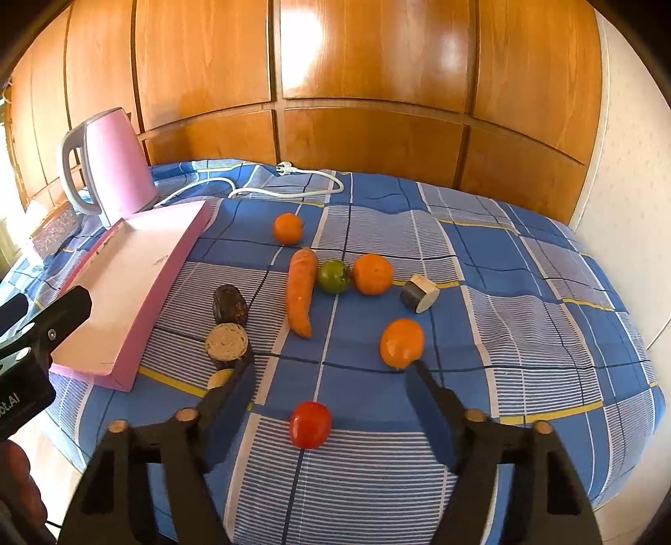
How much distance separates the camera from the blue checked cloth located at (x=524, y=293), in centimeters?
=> 24.7 centimeters, roughly.
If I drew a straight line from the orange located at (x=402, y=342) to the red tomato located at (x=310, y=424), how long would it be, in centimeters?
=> ~8.7 centimeters
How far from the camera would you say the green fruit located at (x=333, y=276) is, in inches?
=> Looks like 9.3 inches.
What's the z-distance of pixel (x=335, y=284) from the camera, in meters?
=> It's roughly 0.237 meters from the lens.
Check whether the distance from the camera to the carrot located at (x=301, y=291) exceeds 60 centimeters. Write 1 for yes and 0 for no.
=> 0
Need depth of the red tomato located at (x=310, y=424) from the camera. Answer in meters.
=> The camera is 0.138 meters from the red tomato located at (x=310, y=424).
